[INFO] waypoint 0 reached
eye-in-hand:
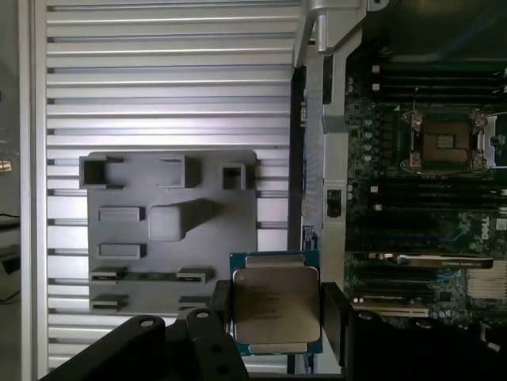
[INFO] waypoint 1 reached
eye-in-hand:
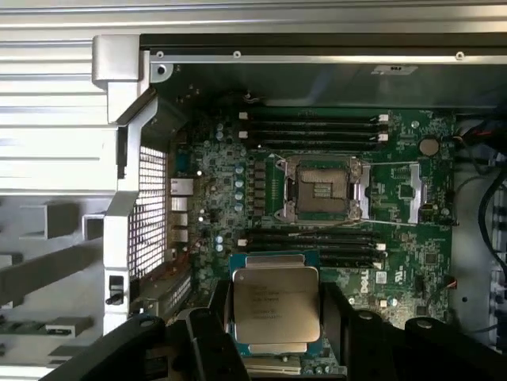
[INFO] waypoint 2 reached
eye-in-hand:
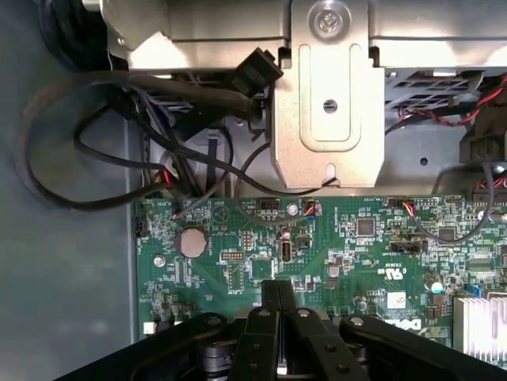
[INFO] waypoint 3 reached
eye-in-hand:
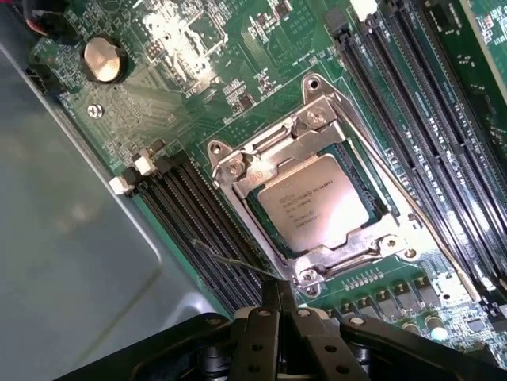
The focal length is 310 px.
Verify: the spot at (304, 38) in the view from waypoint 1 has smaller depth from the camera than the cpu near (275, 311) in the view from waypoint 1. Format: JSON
{"value": false}

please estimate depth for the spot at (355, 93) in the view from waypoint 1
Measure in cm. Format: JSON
{"value_cm": 29.6}

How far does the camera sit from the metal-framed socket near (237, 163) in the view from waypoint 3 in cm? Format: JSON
{"value_cm": 15.1}

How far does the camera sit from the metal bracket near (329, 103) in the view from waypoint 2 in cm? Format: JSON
{"value_cm": 13.7}

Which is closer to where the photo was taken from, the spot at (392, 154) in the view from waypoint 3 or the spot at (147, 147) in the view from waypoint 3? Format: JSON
{"value": "spot at (392, 154) in the view from waypoint 3"}

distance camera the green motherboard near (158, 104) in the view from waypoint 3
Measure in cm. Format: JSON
{"value_cm": 15.8}

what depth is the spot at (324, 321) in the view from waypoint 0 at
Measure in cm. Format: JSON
{"value_cm": 13.8}

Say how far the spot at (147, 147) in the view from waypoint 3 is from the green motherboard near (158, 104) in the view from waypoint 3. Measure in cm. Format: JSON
{"value_cm": 2.5}

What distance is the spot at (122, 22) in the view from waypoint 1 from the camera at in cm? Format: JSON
{"value_cm": 37.8}

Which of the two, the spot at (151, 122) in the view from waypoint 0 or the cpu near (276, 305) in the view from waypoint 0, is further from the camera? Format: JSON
{"value": "spot at (151, 122) in the view from waypoint 0"}

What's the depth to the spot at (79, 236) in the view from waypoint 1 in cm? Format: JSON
{"value_cm": 37.9}

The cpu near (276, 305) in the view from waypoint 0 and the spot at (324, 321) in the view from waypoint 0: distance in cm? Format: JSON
{"value_cm": 2.2}

